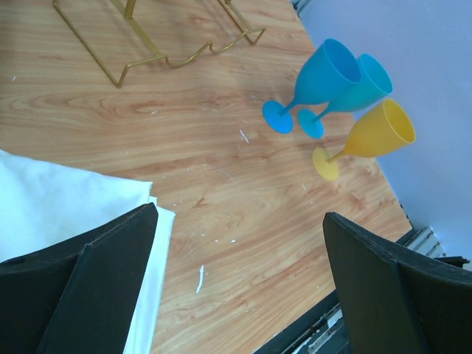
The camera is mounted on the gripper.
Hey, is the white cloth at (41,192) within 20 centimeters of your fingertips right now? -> No.
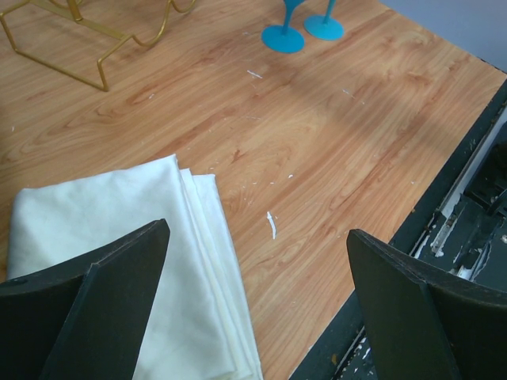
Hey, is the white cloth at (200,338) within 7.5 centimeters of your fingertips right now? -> No.
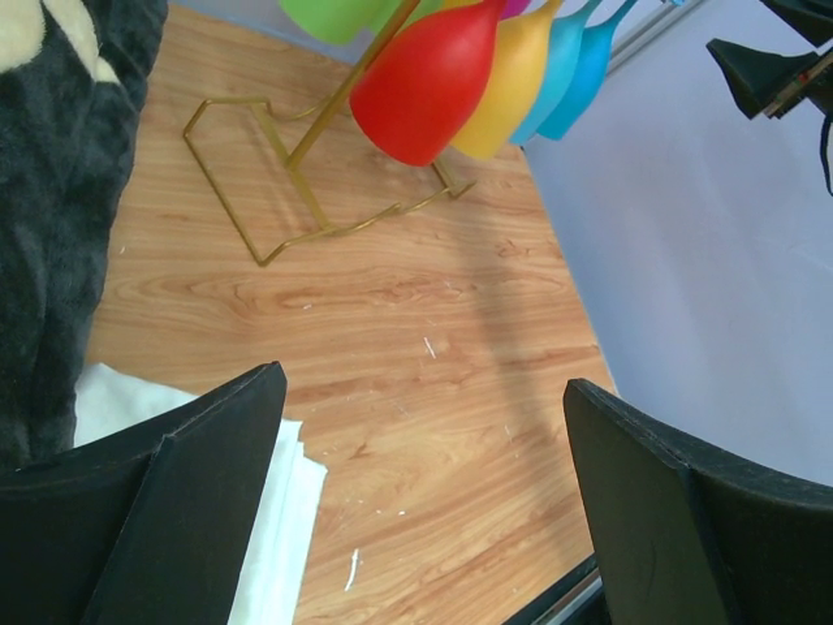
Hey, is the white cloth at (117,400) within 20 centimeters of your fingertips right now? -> No.
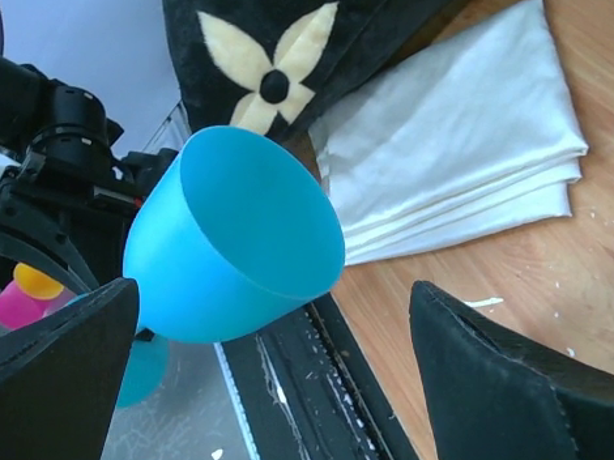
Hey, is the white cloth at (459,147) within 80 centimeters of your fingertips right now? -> Yes.
